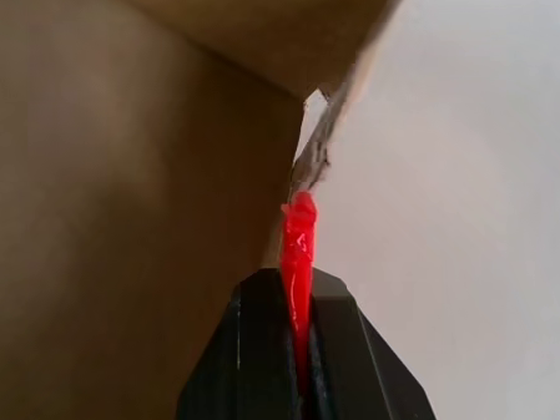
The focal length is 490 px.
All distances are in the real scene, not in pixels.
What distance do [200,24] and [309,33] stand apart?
0.093 feet

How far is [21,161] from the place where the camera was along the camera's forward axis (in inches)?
4.15

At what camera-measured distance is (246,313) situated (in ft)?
0.225

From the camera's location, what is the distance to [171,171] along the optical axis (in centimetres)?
12.1

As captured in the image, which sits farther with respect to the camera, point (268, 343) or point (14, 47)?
point (14, 47)

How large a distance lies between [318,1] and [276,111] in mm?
34

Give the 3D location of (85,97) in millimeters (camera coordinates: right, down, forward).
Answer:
(-46, -26, 116)

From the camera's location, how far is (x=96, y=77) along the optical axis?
0.118m

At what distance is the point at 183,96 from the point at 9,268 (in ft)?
0.196

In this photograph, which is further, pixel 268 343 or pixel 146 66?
pixel 146 66

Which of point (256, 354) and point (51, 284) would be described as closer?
point (256, 354)

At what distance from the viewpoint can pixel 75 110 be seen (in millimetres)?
114

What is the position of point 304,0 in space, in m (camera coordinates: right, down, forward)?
(0.005, -0.046, 0.111)

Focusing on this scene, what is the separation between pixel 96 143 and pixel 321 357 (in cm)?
7.8

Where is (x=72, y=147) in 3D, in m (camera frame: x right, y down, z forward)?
(-0.047, -0.014, 0.111)

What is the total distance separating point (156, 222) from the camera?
0.378 feet

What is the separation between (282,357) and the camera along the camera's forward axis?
0.062 m

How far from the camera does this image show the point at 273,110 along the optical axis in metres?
0.137

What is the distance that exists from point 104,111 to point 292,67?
49 mm

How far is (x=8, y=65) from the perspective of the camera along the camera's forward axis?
0.109 meters

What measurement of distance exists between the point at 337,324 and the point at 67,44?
94mm
